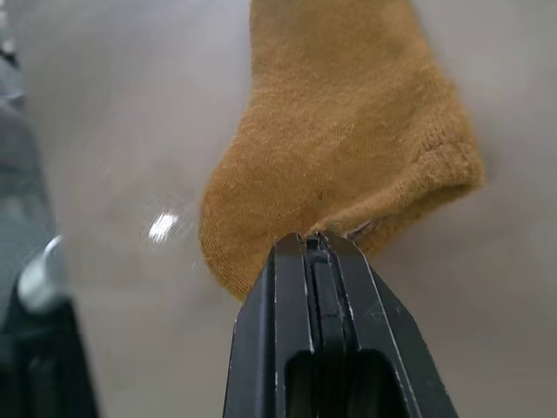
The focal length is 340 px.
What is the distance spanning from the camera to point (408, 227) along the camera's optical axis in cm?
9.6

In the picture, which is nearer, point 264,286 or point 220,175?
point 264,286

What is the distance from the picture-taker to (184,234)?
0.465 feet

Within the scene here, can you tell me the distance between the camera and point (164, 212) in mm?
153

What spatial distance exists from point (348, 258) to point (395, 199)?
0.100 ft

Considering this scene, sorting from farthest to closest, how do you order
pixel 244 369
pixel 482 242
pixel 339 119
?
pixel 339 119, pixel 482 242, pixel 244 369

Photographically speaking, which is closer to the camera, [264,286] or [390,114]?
[264,286]

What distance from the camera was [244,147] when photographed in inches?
4.76

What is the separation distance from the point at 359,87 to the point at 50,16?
0.279 m

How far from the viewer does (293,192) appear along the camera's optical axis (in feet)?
0.369

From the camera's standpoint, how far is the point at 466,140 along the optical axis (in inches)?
3.77

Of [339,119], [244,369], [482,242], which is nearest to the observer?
[244,369]

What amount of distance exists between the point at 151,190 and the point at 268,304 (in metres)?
0.116

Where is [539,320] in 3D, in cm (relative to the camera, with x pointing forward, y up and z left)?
(9.0, -2.9, -7.0)

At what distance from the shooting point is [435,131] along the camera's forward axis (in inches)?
3.91

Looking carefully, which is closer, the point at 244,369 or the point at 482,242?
the point at 244,369

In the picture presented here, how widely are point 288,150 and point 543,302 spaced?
85 mm

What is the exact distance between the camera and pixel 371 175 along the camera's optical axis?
0.109 metres

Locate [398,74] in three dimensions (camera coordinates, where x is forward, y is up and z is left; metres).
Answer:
(0.119, 0.047, -0.043)

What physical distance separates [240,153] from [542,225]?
0.093 metres

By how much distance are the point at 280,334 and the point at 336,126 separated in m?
0.081

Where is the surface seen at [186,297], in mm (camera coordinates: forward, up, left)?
(130, -33, 33)

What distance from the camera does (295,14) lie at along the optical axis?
14.6 cm
